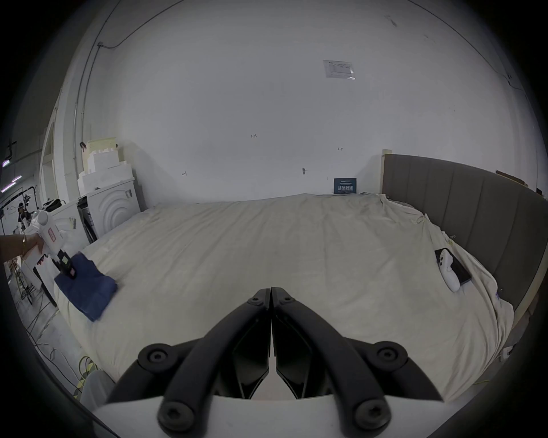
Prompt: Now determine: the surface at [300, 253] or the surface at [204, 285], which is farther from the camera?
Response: the surface at [300, 253]

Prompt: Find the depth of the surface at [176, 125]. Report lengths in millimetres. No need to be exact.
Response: 1053 mm

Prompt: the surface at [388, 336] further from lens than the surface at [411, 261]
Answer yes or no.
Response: no

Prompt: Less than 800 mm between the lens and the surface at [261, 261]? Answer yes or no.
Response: yes

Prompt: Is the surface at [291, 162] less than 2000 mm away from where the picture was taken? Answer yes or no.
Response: yes

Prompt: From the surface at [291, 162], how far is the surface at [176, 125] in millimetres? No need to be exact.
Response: 1019 mm

